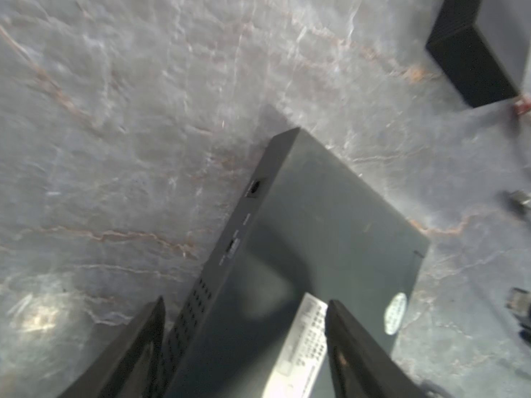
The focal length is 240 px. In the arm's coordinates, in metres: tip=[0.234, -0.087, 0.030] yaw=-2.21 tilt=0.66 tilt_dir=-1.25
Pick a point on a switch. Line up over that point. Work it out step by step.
Switch: pixel (320, 228)
Going straight down, the gripper lands at: (237, 319)
Gap right in the picture: about 0.036 m
Gap up in the picture: about 0.030 m
Picture right, in the arm's axes = (cos(yaw), sin(yaw)) = (cos(-2.21), sin(-2.21)) = (-0.597, -0.803)
Picture up, in the arm's axes = (-sin(yaw), cos(yaw)) = (0.803, -0.597)
Move = gap right * picture right + gap up * picture up = 0.036 * (-0.597, -0.803) + 0.030 * (0.803, -0.597) = (0.003, -0.047) m
New position = tip + move = (0.234, -0.087) + (0.003, -0.047) = (0.237, -0.134) m
Distance to move = sqrt(0.003^2 + (-0.047)^2) = 0.047 m
Already lined up (within 0.02 m)? 0.047 >= 0.02, so no
